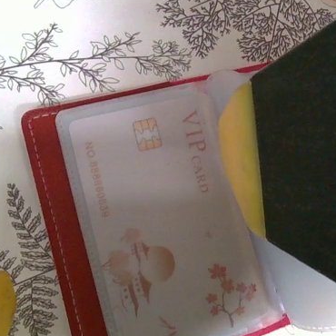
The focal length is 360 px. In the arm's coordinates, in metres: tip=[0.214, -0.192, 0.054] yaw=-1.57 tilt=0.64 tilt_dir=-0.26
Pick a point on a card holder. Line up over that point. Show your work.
Card holder: pixel (47, 210)
Where the gripper would land: (169, 265)
Gap right in the picture ≈ -0.044 m
Gap up in the picture ≈ 0.020 m
Picture right, in the arm's axes = (cos(yaw), sin(yaw)) = (cos(-1.57), sin(-1.57)) = (0.001, -1.000)
Picture up, in the arm's axes = (-sin(yaw), cos(yaw)) = (1.000, 0.001)
Move = gap right × picture right + gap up × picture up = -0.044 × (0.001, -1.000) + 0.020 × (1.000, 0.001) = (0.020, 0.044) m
New position = tip + move = (0.214, -0.192) + (0.020, 0.044) = (0.234, -0.148) m
Length of the move = √(0.020² + 0.044²) = 0.048 m
Lined up before moving (within 0.02 m)? 0.048 ≥ 0.02, so no
